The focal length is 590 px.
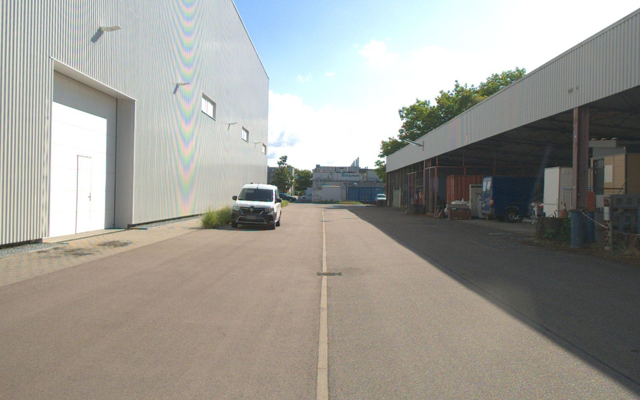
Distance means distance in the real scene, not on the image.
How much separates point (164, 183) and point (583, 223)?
1645 centimetres

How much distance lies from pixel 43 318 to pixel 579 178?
50.2ft

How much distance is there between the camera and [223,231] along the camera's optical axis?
22.2m

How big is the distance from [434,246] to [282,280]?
7375mm

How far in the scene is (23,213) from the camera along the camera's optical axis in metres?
13.4

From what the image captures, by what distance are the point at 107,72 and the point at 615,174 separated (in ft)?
54.4

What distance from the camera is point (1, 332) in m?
6.07

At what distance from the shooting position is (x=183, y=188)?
28488mm

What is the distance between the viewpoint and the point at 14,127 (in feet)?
42.4

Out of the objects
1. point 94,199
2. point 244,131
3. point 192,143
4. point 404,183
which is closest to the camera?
point 94,199

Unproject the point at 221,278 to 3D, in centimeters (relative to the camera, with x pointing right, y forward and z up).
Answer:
(-176, 1058, -133)

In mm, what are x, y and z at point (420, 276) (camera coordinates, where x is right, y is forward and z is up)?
(1887, 11026, -1372)

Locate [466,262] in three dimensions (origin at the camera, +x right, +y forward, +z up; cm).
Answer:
(323, 1294, -131)

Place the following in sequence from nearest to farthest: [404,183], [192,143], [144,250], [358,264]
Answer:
1. [358,264]
2. [144,250]
3. [192,143]
4. [404,183]

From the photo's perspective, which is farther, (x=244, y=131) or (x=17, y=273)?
(x=244, y=131)

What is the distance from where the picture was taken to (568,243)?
54.1 feet

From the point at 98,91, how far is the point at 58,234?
5014 millimetres

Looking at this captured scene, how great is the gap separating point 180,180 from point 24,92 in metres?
14.4

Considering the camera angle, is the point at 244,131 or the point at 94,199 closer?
the point at 94,199

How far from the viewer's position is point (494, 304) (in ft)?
26.6

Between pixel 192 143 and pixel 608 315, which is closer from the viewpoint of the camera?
pixel 608 315

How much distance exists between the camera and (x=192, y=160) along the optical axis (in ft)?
99.3

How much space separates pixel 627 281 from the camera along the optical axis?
32.4 ft
